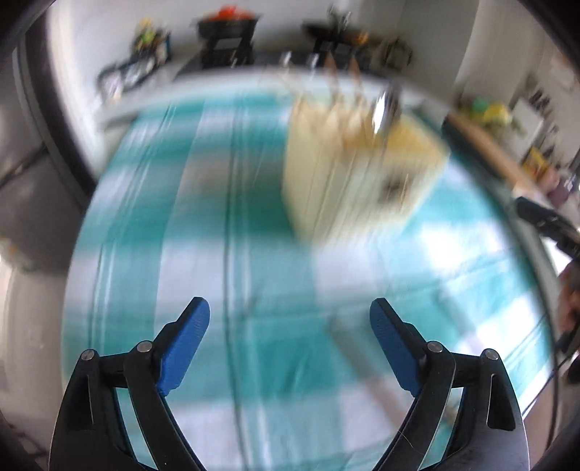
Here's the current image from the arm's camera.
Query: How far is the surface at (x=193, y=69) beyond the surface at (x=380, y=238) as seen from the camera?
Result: About 22.2cm further away.
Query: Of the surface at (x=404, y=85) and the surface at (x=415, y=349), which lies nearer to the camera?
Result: Closer: the surface at (x=415, y=349)
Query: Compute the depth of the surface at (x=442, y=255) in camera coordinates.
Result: 27.6cm from the camera.
